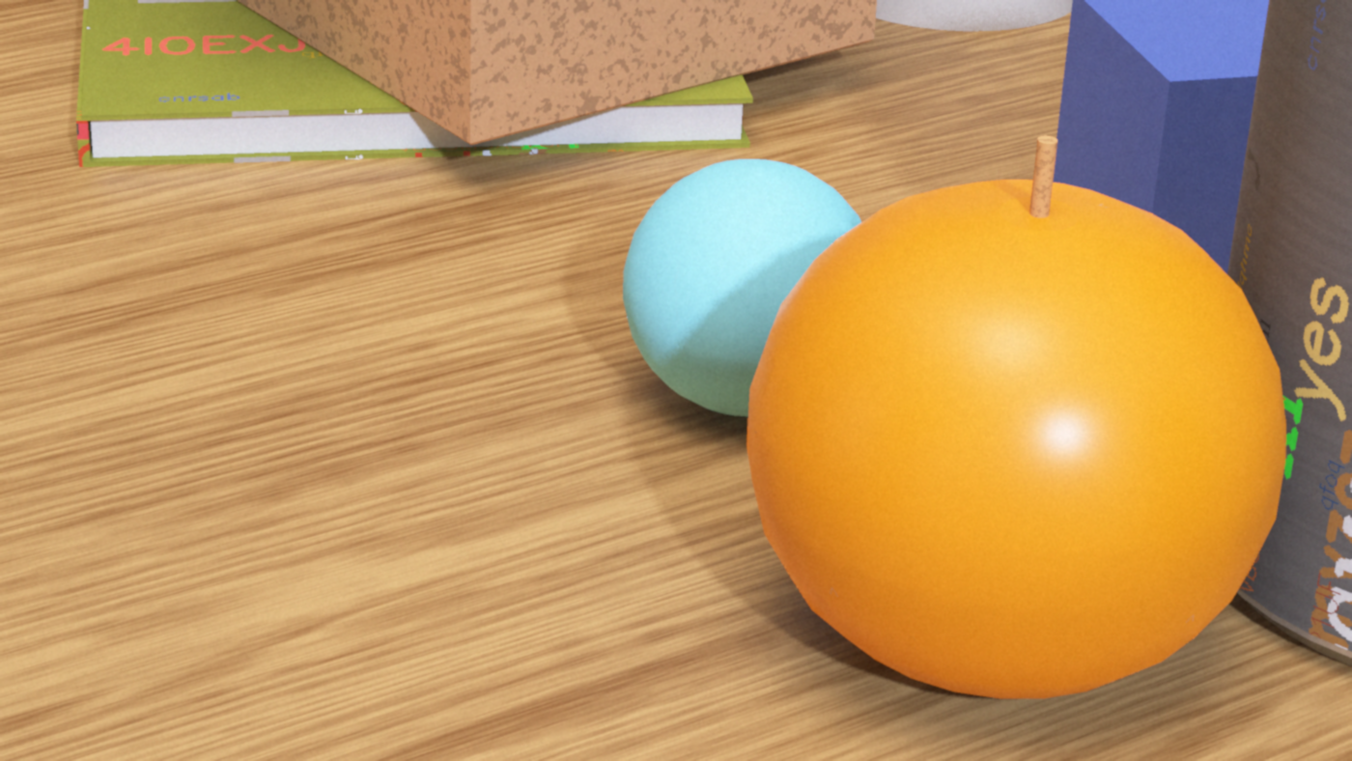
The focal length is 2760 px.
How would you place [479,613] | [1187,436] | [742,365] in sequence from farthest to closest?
[742,365] → [479,613] → [1187,436]

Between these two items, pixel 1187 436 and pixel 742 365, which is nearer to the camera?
pixel 1187 436

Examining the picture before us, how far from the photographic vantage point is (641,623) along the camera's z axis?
15.00 inches

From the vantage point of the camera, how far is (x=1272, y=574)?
37.9 centimetres

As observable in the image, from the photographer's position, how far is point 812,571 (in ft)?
1.152

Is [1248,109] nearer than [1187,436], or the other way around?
[1187,436]

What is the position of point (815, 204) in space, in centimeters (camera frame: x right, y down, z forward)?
(2.1, -2.7, 41.6)

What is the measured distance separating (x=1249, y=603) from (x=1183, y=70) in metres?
0.108

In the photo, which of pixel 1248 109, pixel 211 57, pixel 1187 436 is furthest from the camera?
pixel 211 57

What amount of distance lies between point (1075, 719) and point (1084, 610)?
0.033m

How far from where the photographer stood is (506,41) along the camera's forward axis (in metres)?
0.490

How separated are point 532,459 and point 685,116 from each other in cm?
12.2

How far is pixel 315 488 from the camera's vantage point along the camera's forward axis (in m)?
0.409

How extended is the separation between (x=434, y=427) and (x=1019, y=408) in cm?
12.4

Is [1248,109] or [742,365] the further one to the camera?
[1248,109]

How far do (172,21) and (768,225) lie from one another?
180 mm

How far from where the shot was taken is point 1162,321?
337 millimetres

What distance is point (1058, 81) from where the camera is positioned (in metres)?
0.561

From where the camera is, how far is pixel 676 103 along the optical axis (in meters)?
0.518

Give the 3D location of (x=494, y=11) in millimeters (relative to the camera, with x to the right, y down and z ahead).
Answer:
(-32, -65, 486)

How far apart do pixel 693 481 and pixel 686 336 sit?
2.2cm

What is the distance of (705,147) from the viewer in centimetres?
52.4

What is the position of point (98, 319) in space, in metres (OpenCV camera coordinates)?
(-0.095, -0.010, 0.453)
